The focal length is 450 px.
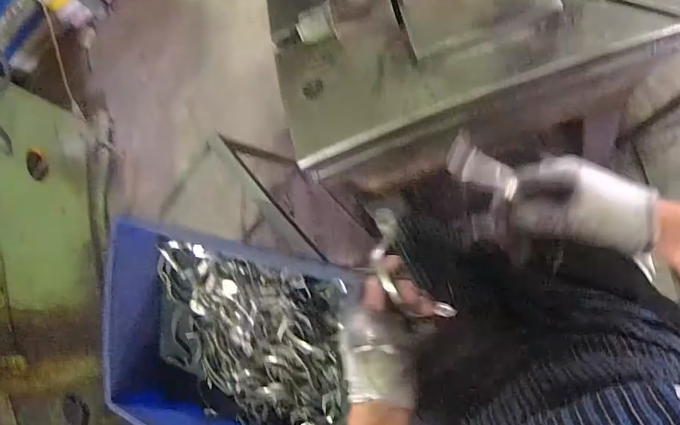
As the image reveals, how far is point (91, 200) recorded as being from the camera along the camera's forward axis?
1452 mm

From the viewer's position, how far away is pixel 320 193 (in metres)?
1.347

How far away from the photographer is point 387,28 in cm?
41.2

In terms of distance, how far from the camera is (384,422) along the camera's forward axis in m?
0.337

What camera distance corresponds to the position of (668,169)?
0.963m
